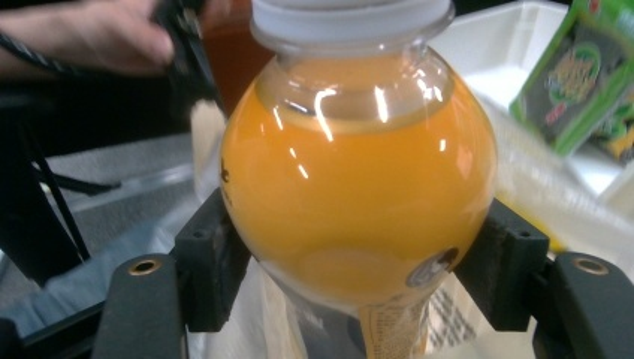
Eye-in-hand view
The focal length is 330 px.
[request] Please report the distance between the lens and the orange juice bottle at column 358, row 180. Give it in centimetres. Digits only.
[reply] 5.7
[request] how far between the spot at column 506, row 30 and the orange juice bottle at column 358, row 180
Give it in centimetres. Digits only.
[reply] 48.0
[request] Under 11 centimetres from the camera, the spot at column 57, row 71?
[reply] No.
